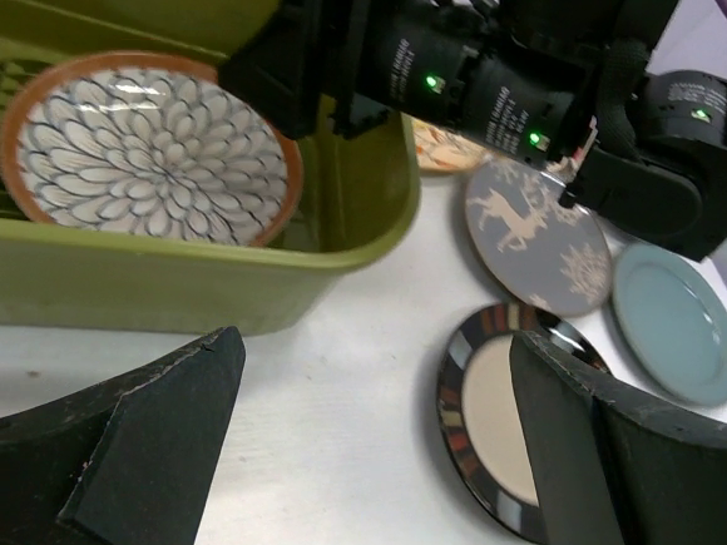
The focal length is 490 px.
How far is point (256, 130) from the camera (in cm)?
41.6
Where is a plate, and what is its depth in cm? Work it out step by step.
Position in the image: (678, 330)
Edges: (627, 248), (724, 401)
Size in pixels = sqrt((724 - 627)^2 + (401 - 248)^2) = 181 px
Real size: about 21.5 cm
Distance = focal length * real size / size in pixels = 490 * 21.5 / 181 = 58.2 cm
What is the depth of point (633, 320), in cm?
59.1
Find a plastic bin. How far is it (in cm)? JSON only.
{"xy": [65, 277], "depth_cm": 25.6}
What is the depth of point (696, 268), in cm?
71.8
